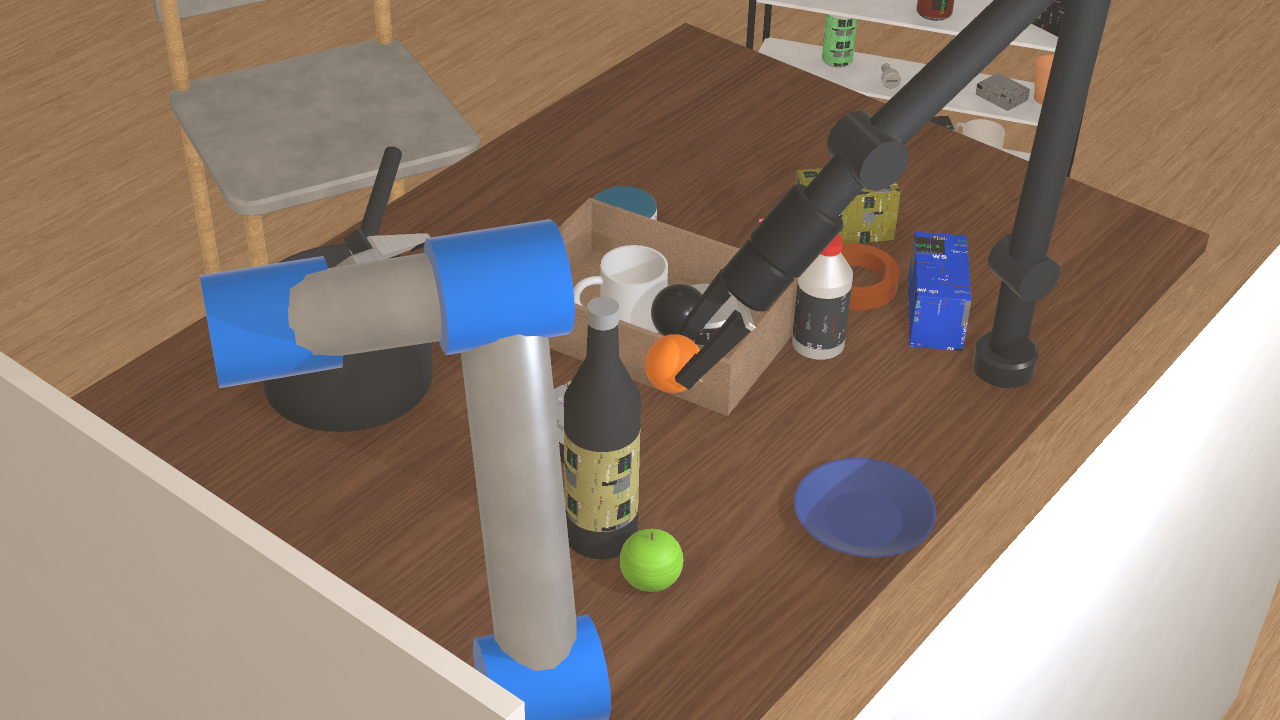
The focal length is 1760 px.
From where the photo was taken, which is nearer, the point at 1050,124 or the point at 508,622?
the point at 508,622

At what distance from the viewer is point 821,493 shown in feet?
6.171

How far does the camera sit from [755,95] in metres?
2.527

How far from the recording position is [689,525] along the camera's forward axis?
6.082ft

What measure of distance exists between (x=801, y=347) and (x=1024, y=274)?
0.283m

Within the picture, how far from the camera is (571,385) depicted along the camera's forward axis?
171.1cm

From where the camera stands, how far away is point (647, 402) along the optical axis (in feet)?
6.576

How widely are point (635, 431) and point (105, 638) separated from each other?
543 millimetres

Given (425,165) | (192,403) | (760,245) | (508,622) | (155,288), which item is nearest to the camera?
(508,622)

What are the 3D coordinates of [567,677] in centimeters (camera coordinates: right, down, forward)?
(-6.3, 27.4, 151.7)

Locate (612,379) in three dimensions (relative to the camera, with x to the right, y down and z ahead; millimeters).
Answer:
(-26, 19, 1684)

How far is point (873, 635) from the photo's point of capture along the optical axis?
275.4cm

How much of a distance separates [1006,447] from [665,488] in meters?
0.390

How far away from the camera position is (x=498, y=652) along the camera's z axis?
152.0cm

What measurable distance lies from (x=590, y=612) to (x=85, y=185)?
2.291 m

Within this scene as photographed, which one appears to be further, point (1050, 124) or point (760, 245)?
point (1050, 124)

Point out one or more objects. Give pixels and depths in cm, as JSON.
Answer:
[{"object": "mug", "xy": [630, 282], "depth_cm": 212.9}, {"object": "ball", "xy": [673, 307], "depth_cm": 200.0}]

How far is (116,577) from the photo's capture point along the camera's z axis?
157.7 centimetres
